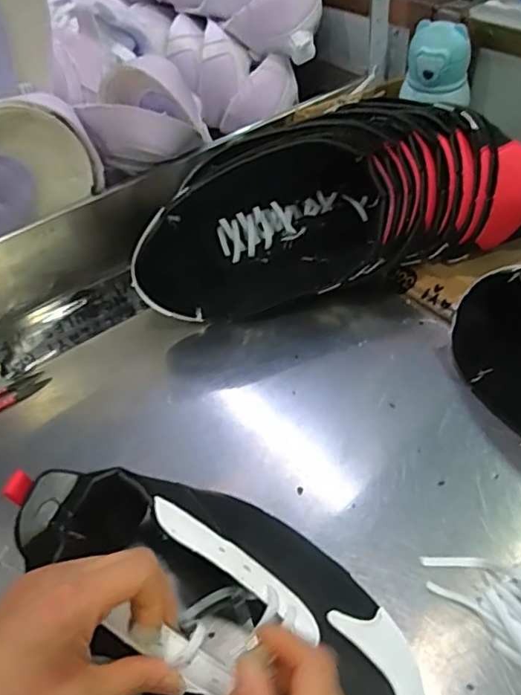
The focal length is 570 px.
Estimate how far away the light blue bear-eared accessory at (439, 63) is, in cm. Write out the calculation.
Edge pixels: (434, 20), (434, 104)
Physical size: about 9.4 cm
Size in pixels = 104 - 20 = 84 px
Distance from the camera = focal length * physical size / size in pixels = 570 * 9.4 / 84 = 63.8 cm
